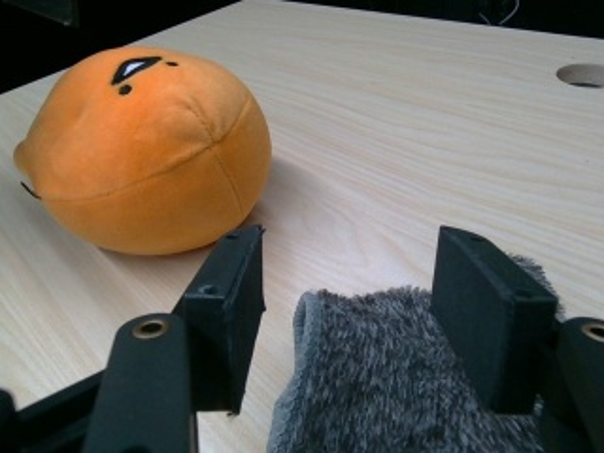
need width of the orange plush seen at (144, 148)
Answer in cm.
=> Somewhere near 11.6 cm.
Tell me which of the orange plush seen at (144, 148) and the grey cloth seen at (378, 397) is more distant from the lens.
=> The orange plush is the more distant one.
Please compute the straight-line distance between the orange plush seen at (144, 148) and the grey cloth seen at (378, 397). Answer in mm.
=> Estimated: 141 mm.
